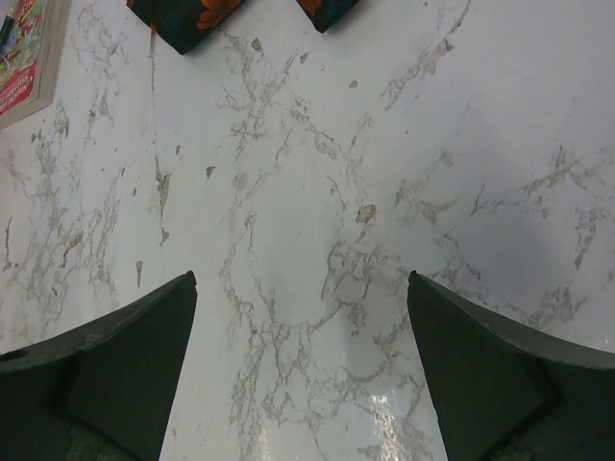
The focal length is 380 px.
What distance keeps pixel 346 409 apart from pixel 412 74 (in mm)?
183

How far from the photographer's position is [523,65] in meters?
0.180

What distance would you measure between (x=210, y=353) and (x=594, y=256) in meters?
0.210

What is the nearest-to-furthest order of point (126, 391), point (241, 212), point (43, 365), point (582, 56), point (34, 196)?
1. point (43, 365)
2. point (126, 391)
3. point (582, 56)
4. point (241, 212)
5. point (34, 196)

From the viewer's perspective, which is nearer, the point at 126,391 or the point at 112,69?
the point at 126,391

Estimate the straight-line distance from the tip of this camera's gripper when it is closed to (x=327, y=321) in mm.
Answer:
63

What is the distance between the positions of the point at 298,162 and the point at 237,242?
0.065 meters

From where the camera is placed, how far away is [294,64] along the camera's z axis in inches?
10.03

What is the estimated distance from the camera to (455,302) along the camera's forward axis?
0.363 feet

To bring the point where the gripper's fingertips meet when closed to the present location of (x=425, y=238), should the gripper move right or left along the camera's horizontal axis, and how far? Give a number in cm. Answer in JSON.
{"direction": "right", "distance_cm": 6.1}

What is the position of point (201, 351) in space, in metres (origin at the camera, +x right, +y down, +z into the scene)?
(-0.068, 0.078, 0.243)

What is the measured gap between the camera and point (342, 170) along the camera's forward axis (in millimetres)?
219

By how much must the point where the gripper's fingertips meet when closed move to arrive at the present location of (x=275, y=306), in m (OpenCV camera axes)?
(-0.016, 0.024, 0.073)

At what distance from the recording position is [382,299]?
0.191 metres

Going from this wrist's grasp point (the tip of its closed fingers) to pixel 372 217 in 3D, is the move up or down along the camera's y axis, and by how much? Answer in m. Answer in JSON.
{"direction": "up", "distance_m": 0.028}

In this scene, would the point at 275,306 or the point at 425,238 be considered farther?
the point at 275,306

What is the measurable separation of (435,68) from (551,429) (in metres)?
0.187

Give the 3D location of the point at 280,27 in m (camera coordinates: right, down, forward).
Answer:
(-0.018, -0.147, 0.269)

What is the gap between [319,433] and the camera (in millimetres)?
193

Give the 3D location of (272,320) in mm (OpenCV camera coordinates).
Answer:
(-20, 52, 221)

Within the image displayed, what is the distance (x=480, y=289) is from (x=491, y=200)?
42 millimetres

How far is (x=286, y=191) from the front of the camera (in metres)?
0.235

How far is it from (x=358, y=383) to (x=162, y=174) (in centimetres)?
21.8

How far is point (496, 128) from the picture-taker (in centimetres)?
18.1

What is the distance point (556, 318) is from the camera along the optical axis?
0.153 m

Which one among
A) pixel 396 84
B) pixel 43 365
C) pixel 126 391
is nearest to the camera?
pixel 43 365

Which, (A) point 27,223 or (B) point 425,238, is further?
(A) point 27,223
